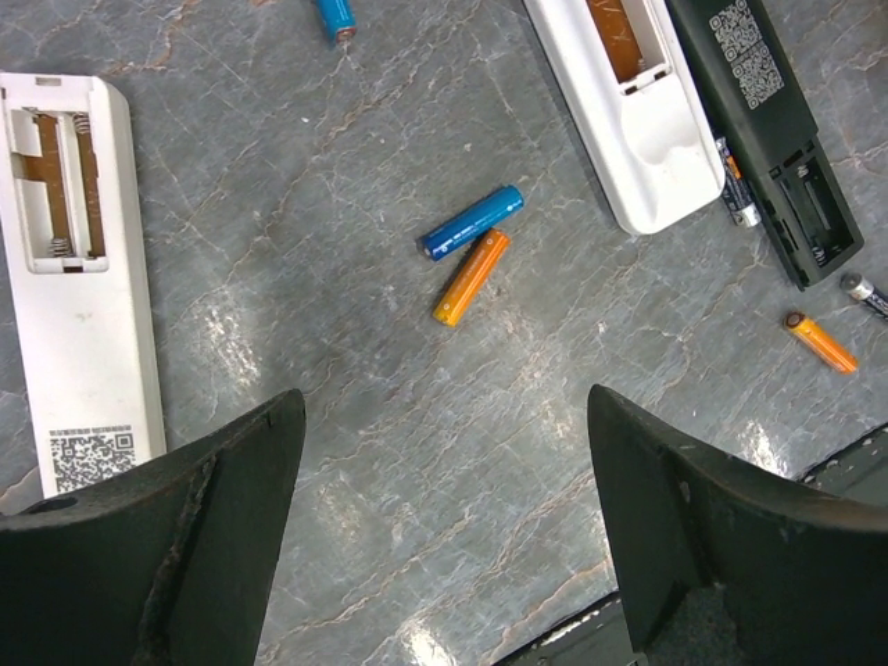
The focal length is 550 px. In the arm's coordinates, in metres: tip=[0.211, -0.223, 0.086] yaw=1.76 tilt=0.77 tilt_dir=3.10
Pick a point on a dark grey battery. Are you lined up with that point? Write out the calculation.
Dark grey battery: at (862, 290)
Going straight down, the gripper lands at: (406, 360)
Offset right in the image ≈ 0.219 m
Offset up in the image ≈ 0.025 m
Image right, in the arm's axes = (cos(yaw), sin(yaw)) = (cos(1.76), sin(1.76)) = (-0.188, 0.982)
Image up, in the arm's axes = (-sin(yaw), cos(yaw)) = (-0.982, -0.188)
Move = offset right × image right + offset up × image up = 0.219 × (-0.188, 0.982) + 0.025 × (-0.982, -0.188) = (-0.066, 0.210) m
Goal = tip + move = (0.211, -0.223) + (-0.066, 0.210) = (0.145, -0.013) m
Length of the move = √((-0.066)² + 0.210²) = 0.220 m
Lined up (within 0.02 m)? 0.220 ≥ 0.02, so no
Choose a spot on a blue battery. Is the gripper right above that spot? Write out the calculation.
Blue battery: at (507, 200)
Going straight down, the gripper lands at: (406, 360)
Offset right in the image ≈ 0.040 m
Offset up in the image ≈ 0.064 m
Image right, in the arm's axes = (cos(yaw), sin(yaw)) = (cos(1.76), sin(1.76)) = (-0.188, 0.982)
Image up, in the arm's axes = (-sin(yaw), cos(yaw)) = (-0.982, -0.188)
Move = offset right × image right + offset up × image up = 0.040 × (-0.188, 0.982) + 0.064 × (-0.982, -0.188) = (-0.070, 0.027) m
Goal = tip + move = (0.211, -0.223) + (-0.070, 0.027) = (0.141, -0.196) m
Length of the move = √((-0.070)² + 0.027²) = 0.075 m
Lined up (within 0.02 m)? 0.075 ≥ 0.02, so no
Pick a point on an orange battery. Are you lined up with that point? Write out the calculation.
Orange battery: at (466, 285)
Going straight down, the gripper lands at: (406, 360)
Offset right in the image ≈ 0.024 m
Offset up in the image ≈ 0.031 m
Image right, in the arm's axes = (cos(yaw), sin(yaw)) = (cos(1.76), sin(1.76)) = (-0.188, 0.982)
Image up, in the arm's axes = (-sin(yaw), cos(yaw)) = (-0.982, -0.188)
Move = offset right × image right + offset up × image up = 0.024 × (-0.188, 0.982) + 0.031 × (-0.982, -0.188) = (-0.035, 0.018) m
Goal = tip + move = (0.211, -0.223) + (-0.035, 0.018) = (0.176, -0.205) m
Length of the move = √((-0.035)² + 0.018²) = 0.039 m
Lined up (within 0.02 m)? 0.039 ≥ 0.02, so no
